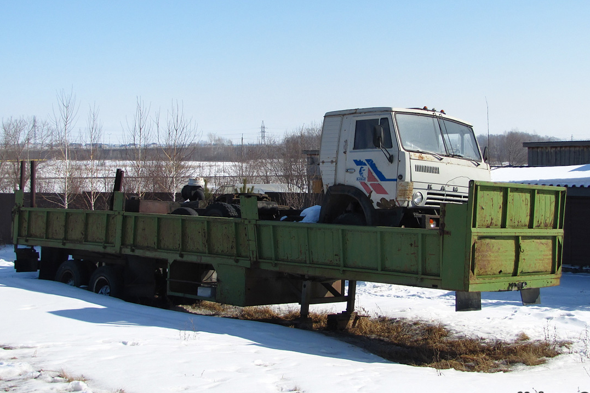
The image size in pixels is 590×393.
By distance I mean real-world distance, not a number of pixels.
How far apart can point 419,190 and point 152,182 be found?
18216 mm

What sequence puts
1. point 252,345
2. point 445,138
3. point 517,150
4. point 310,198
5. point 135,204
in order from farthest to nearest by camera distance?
point 517,150, point 310,198, point 135,204, point 445,138, point 252,345

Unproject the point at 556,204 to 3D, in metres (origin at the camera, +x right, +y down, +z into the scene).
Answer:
(3.62, 0.12, 7.72)

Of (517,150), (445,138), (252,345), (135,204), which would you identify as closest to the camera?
(252,345)

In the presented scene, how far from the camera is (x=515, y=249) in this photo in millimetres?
7068

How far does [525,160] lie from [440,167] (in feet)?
184

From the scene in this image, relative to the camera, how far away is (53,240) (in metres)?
12.5

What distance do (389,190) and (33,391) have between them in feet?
15.7

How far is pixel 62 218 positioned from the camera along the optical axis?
1223cm

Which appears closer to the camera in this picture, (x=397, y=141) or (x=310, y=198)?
(x=397, y=141)

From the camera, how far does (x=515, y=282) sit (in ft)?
23.1

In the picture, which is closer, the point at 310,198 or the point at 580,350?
the point at 580,350

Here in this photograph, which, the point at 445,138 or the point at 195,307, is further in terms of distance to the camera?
the point at 195,307

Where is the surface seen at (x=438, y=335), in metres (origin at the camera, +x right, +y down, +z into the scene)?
(2.26, 2.20, 8.85)

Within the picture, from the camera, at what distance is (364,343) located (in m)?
8.62

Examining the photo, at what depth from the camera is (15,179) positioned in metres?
32.9

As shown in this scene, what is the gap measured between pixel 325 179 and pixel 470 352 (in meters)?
3.22

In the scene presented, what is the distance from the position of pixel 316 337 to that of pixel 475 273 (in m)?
2.72

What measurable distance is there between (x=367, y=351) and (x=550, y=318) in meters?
3.80

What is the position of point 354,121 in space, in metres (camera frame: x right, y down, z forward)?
(0.87, -1.11, 8.27)

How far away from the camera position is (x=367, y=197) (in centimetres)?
788

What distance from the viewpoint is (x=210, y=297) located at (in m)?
9.52

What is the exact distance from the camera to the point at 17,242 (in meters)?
13.3
